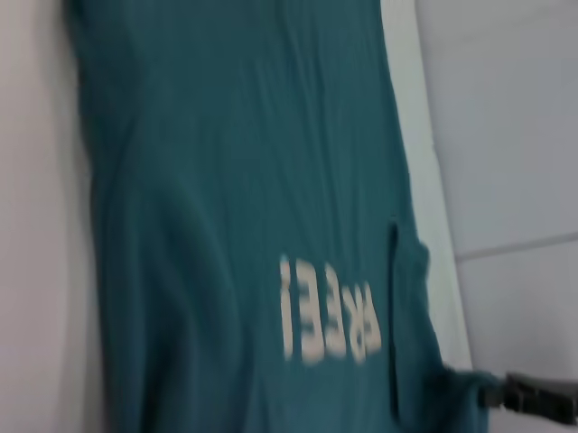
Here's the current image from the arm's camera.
Can the camera see the shirt right now? Yes or no?
yes
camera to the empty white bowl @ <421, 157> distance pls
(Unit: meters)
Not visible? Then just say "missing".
missing
If I'm looking through this camera, how far away is pixel <291, 173>? (Unit: meters)
~0.357 meters
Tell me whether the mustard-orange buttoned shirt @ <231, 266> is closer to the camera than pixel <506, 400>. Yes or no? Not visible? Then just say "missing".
missing
